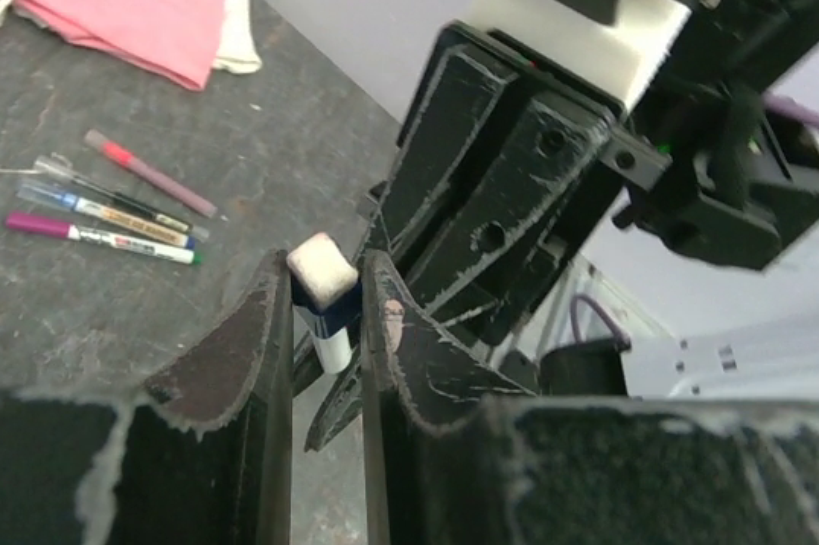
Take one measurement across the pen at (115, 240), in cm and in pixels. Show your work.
Physical span ≈ 13.8 cm
Edges: (7, 219), (199, 257)
Span in the image = √((199 - 7)² + (257 - 219)²) = 196 px
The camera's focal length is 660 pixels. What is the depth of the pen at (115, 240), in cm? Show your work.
Distance = focal length · physical span / span in the image = 660 · 13.8 / 196 = 46.5 cm
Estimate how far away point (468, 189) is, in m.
0.204
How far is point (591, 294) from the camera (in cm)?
76.3
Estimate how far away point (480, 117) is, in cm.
19.3
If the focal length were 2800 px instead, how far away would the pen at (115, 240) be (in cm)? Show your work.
Distance = focal length · physical span / span in the image = 2800 · 13.8 / 196 = 197.1 cm
